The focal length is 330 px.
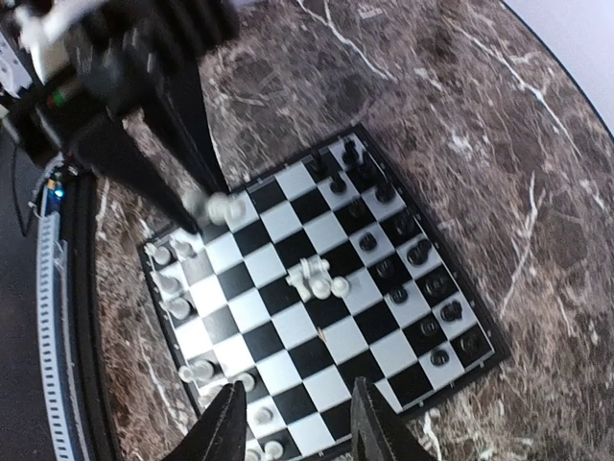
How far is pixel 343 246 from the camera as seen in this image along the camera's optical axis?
11.75 inches

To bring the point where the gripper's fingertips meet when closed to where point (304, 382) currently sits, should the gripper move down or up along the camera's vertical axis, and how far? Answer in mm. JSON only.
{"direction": "down", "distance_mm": 79}

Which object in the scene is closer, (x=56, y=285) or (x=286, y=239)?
(x=286, y=239)

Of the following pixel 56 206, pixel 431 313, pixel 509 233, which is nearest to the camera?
pixel 431 313

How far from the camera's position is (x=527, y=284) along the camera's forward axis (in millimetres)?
268

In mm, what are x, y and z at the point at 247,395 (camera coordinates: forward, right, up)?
(268, -44, -147)

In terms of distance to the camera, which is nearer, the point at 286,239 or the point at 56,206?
the point at 286,239

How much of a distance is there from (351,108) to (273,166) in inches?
4.76

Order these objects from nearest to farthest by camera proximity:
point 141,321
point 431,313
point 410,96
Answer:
1. point 431,313
2. point 141,321
3. point 410,96

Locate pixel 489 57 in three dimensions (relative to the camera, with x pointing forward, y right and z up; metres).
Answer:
(0.362, 0.269, 0.243)

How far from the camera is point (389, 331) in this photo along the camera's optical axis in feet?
0.873

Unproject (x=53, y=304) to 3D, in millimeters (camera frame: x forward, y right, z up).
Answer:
(354, -331, -100)

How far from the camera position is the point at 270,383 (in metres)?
0.269

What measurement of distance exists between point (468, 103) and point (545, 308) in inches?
9.89

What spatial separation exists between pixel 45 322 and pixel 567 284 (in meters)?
0.634

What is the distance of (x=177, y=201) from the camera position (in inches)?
5.78

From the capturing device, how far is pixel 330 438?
0.802 ft

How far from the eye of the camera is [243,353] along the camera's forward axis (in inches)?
11.08

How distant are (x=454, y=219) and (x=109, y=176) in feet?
0.978

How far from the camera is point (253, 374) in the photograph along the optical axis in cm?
27.4

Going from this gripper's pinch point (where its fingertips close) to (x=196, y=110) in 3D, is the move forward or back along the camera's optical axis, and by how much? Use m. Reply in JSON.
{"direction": "forward", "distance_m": 0.044}

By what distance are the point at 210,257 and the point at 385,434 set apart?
27.4cm

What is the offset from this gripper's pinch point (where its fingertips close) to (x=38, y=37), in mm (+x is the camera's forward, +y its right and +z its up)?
(5, -117, 139)

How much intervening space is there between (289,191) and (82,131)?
0.233m

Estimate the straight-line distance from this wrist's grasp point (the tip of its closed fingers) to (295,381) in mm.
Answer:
189

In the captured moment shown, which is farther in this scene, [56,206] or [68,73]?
[56,206]

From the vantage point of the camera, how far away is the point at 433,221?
291 millimetres
